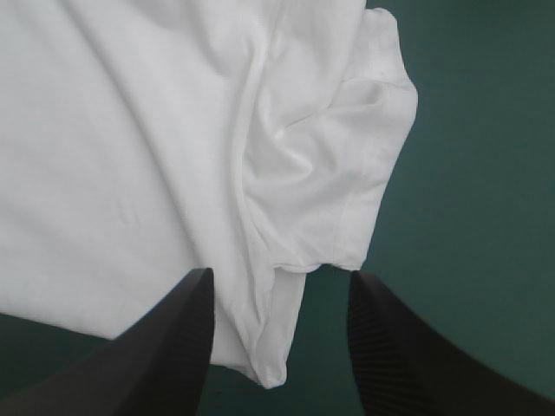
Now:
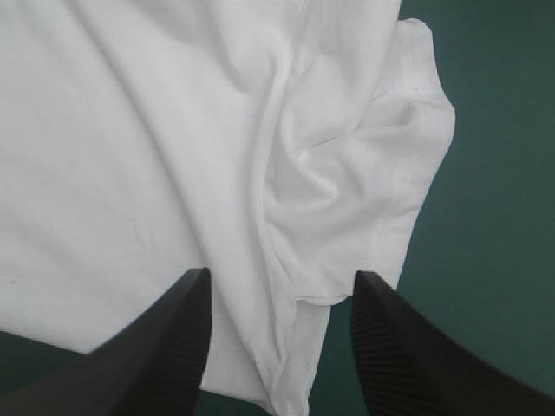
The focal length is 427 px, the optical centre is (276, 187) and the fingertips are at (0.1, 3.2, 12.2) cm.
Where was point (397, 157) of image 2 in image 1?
[366, 134]
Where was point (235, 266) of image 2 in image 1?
[216, 237]
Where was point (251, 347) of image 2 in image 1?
[232, 312]
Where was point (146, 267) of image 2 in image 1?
[130, 243]
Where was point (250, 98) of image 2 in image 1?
[229, 80]
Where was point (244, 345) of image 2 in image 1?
[225, 311]
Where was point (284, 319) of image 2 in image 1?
[262, 285]
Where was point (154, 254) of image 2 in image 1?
[138, 230]
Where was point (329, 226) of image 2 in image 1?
[304, 199]
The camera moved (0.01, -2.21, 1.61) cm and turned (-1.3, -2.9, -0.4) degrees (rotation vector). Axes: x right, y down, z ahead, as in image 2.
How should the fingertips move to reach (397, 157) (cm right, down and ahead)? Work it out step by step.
Match in image 1: (366, 134)
Lens distortion: small
With the camera's turn undone = (366, 134) rotated by (1.3, 2.9, 0.4) degrees = (390, 124)
Shift in y = 124 - 157 = -33 px
Pixels from centre = 124 - 187 = -63 px
Depth = (focal length * move down - pixels from centre * move ahead) / shift = (427 * (-2.21) - (-63) * 1.61) / (-33) = (-943.67 - (-101.43)) / (-33) = -842.24 / (-33) = 25.5 cm
Right of the camera = (x - centre x) * depth / focal length = (397 - 276) * 25.5 / 427 = 7.2 cm
Down from the camera = (y - centre y) * depth / focal length = (157 - 187) * 25.5 / 427 = -1.8 cm
From the fingertips = (right, down, depth) - fingertips = (7.2, -1.8, 25.5) - (0.1, 3.2, 12.2) = (7.1, -5.0, 13.3) cm
Between the fingers? no
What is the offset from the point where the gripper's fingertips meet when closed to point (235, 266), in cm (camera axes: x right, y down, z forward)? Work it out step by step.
Match in image 1: (216, 237)
Lens distortion: small
With the camera's turn undone = (216, 237) rotated by (1.3, 2.9, 0.4) degrees = (238, 227)
Shift in y = 227 - 266 = -39 px
Pixels from centre = 227 - 187 = 40 px
Depth = (focal length * move down - pixels from centre * move ahead) / shift = (427 * (-2.21) - 40 * 1.61) / (-39) = (-943.67 - 64.4) / (-39) = -1008.07 / (-39) = 25.8 cm
Right of the camera = (x - centre x) * depth / focal length = (235 - 276) * 25.8 / 427 = -2.5 cm
Down from the camera = (y - centre y) * depth / focal length = (266 - 187) * 25.8 / 427 = 4.8 cm
From the fingertips = (right, down, depth) - fingertips = (-2.5, 4.8, 25.8) - (0.1, 3.2, 12.2) = (-2.6, 1.6, 13.6) cm
Between the fingers? no
